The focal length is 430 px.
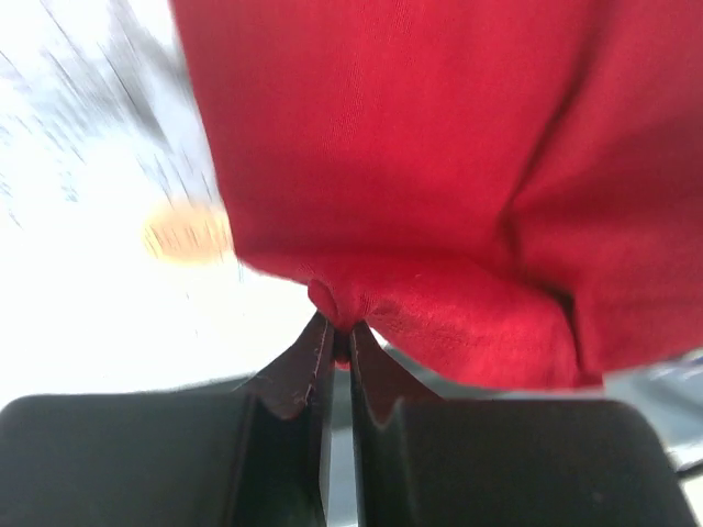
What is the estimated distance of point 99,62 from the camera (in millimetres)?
121

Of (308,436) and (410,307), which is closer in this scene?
(308,436)

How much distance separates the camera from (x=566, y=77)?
15.8 cm

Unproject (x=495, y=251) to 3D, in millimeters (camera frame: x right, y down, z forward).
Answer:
(75, -8, 211)

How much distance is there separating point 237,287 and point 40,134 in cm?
9.7

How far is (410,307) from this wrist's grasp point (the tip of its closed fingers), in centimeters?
3.2

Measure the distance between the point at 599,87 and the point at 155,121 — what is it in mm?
160

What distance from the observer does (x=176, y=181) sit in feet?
0.506

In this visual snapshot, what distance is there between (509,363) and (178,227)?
0.506ft

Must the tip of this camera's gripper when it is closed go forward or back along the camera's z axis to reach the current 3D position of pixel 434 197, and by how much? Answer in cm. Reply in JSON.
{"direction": "forward", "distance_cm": 3.8}

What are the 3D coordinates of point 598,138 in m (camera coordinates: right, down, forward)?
(0.106, -0.054, 0.177)

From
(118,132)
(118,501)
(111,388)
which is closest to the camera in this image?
(118,501)

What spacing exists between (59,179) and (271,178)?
0.072 meters

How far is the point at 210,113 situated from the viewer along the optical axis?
0.138 metres

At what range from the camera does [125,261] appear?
0.178 m

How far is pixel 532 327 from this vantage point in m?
0.191

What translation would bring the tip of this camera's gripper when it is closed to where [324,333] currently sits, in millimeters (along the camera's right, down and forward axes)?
(-4, 0, -29)

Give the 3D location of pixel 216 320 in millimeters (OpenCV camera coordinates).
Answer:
(-64, 27, 218)

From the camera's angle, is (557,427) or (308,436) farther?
(308,436)

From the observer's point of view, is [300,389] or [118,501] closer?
[118,501]

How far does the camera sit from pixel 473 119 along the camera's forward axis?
0.165 metres

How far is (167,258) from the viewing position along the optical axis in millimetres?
181

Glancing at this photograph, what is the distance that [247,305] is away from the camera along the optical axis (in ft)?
0.704

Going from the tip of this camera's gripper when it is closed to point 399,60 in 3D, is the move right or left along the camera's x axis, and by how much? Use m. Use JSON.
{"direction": "right", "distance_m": 0.020}

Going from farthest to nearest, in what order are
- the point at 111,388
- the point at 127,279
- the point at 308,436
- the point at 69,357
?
the point at 111,388 → the point at 69,357 → the point at 127,279 → the point at 308,436

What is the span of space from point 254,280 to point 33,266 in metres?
0.088

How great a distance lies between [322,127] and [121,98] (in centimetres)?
6.4
